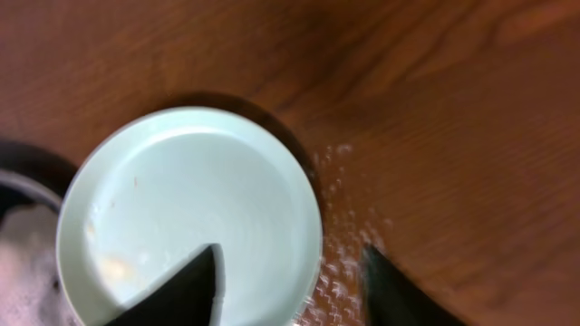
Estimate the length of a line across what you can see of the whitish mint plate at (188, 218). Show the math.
Actual size ~ 21.1 cm
Edge pixels: (60, 216), (320, 216)
Size in pixels = 320 - 60 = 260 px
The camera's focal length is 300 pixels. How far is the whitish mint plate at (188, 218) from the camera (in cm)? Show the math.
Depth = focal length * actual size / size in pixels = 300 * 21.1 / 260 = 24.3 cm
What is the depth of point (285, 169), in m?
0.23
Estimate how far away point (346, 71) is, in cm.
22.9
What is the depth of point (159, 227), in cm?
24.0
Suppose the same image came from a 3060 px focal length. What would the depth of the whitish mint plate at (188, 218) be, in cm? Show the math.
Depth = focal length * actual size / size in pixels = 3060 * 21.1 / 260 = 248.3 cm
